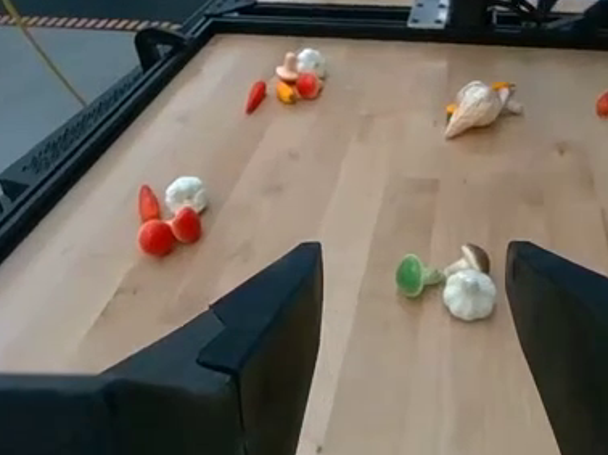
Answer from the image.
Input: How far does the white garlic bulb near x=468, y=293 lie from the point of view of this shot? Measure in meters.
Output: 0.359
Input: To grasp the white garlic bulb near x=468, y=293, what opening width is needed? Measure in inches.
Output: 1.4
